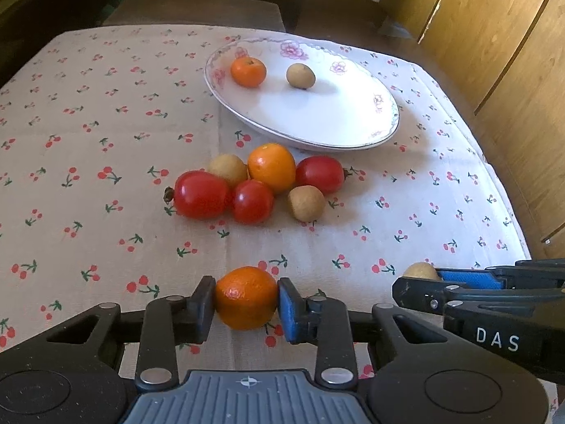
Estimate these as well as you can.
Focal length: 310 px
Which side of centre would the cherry-print cloth at pixel (47,219) appear on in a copy of this photo wrongly mirrored left-to-right twice, right or left?
Options: left | right
left
To centre the cherry-print cloth at pixel (47,219) in a zoomed-in view, which direction should the image itself be dragged, left or right?
Options: left | right
right
